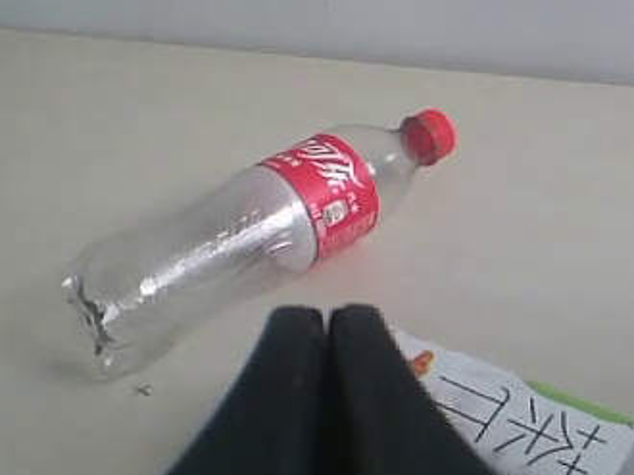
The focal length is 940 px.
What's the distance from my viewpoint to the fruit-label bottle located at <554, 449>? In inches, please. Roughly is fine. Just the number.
12
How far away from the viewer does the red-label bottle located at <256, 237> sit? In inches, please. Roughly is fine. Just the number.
19
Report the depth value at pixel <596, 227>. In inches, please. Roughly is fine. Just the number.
21
